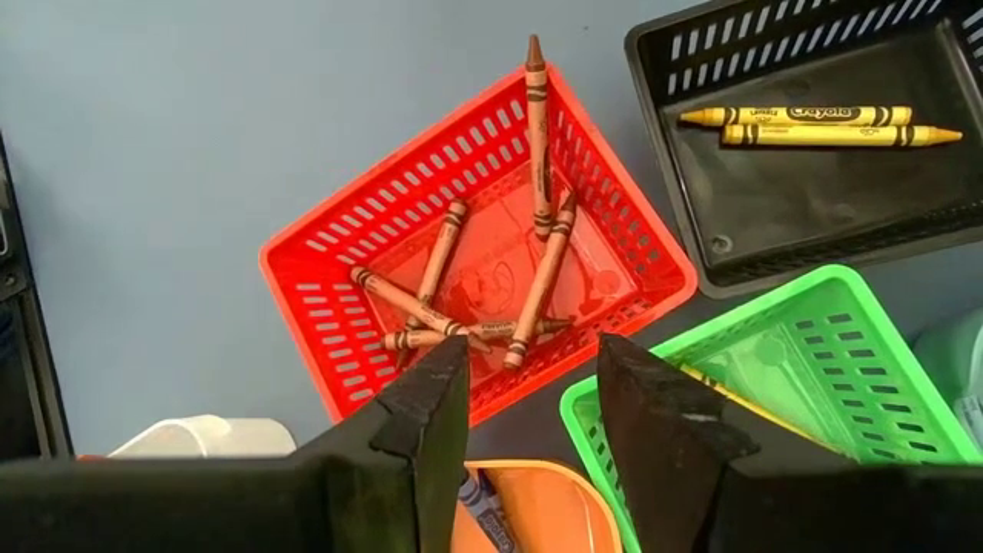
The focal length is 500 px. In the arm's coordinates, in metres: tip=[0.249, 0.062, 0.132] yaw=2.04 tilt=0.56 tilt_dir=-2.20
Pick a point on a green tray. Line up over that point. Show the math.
Green tray: pixel (830, 309)
Spot straight below the gripper: (574, 352)
Gap right in the picture ~ 0.091 m
Gap up in the picture ~ 0.016 m
Picture right, in the arm's axes = (cos(yaw), sin(yaw)) = (cos(2.04), sin(2.04)) = (-0.452, 0.892)
Picture up, in the arm's axes = (-sin(yaw), cos(yaw)) = (-0.892, -0.452)
Move = gap right * picture right + gap up * picture up = 0.091 * (-0.452, 0.892) + 0.016 * (-0.892, -0.452) = (-0.055, 0.074) m
New position = tip + move = (0.249, 0.062) + (-0.055, 0.074) = (0.194, 0.136) m
Distance to move = sqrt((-0.055)**2 + 0.074**2) = 0.092 m
Already lined up (within 0.02 m)? 0.092 >= 0.02, so no
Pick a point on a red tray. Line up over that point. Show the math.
Red tray: pixel (330, 309)
Spot straight below the gripper: (574, 352)
Gap right in the picture ~ -0.116 m
Gap up in the picture ~ 0.019 m
Picture right, in the arm's axes = (cos(yaw), sin(yaw)) = (cos(2.04), sin(2.04)) = (-0.452, 0.892)
Picture up, in the arm's axes = (-sin(yaw), cos(yaw)) = (-0.892, -0.452)
Move = gap right * picture right + gap up * picture up = -0.116 * (-0.452, 0.892) + 0.019 * (-0.892, -0.452) = (0.035, -0.112) m
New position = tip + move = (0.249, 0.062) + (0.035, -0.112) = (0.284, -0.050) m
Distance to move = sqrt(0.035**2 + (-0.112)**2) = 0.117 m
Already lined up (within 0.02 m)? 0.117 >= 0.02, so no
